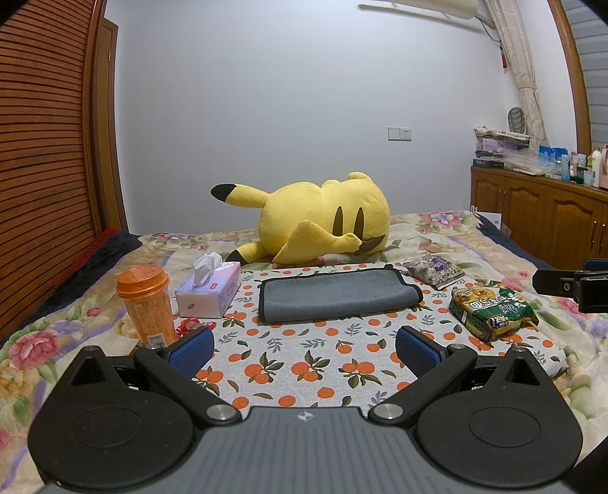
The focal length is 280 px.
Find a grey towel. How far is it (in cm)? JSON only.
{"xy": [323, 295], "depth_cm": 54.7}
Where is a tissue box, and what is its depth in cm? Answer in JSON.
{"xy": [208, 301], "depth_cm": 48.9}
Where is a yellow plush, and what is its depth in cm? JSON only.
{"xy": [307, 220], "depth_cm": 68.8}
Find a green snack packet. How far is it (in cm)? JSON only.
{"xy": [490, 311], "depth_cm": 39.0}
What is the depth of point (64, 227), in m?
0.629
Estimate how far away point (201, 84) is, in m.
1.506
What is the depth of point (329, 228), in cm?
78.1
